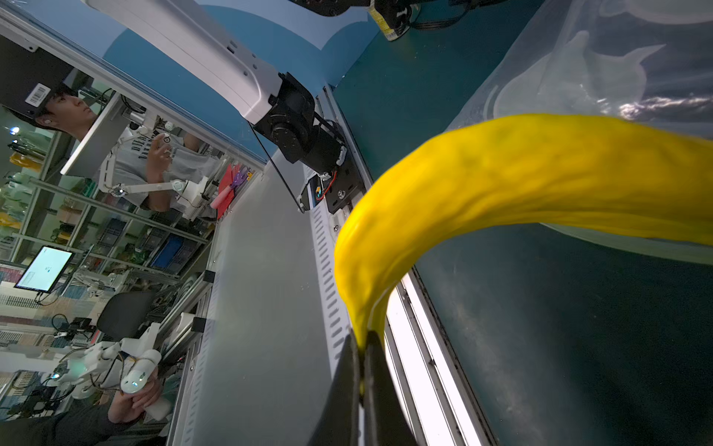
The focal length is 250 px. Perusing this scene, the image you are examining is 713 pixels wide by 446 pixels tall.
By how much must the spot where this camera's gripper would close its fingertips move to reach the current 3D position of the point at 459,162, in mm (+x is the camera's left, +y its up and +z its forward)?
(-24, 62, -35)

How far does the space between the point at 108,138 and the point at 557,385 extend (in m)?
1.059

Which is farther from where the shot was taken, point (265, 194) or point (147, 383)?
point (265, 194)

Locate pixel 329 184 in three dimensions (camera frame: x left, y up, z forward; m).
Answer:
(0.041, 0.044, 0.405)

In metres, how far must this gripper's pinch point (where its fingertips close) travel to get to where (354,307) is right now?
0.024

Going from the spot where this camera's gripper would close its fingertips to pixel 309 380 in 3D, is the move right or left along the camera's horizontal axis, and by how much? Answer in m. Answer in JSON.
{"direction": "left", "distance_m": 0.053}

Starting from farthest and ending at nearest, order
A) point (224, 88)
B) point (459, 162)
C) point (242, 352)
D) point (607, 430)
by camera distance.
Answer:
point (242, 352), point (224, 88), point (607, 430), point (459, 162)

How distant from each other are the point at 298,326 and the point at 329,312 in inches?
2.54

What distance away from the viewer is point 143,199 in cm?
122.3

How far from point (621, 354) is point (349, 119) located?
454mm

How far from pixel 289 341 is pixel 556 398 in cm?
29.2

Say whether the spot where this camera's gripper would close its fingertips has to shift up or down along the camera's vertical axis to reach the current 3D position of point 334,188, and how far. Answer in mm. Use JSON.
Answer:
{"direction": "up", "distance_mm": 87}

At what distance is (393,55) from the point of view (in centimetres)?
46.8

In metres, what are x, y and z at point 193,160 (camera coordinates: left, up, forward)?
(0.823, 0.250, 1.266)

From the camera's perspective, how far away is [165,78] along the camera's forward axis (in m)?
0.570

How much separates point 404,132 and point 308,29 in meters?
0.397

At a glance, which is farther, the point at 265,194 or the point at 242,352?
the point at 265,194

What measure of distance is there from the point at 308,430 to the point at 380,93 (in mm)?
459

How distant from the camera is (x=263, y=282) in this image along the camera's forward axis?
0.466 m

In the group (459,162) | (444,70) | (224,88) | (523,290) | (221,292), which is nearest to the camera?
(459,162)

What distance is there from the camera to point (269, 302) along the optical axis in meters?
0.421

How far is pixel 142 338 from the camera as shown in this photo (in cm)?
70.5

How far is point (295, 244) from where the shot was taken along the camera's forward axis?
44.0 centimetres

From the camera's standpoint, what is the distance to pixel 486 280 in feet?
0.669

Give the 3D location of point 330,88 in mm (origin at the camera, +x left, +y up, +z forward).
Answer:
(62, 292, 629)

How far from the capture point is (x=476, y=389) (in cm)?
17.9
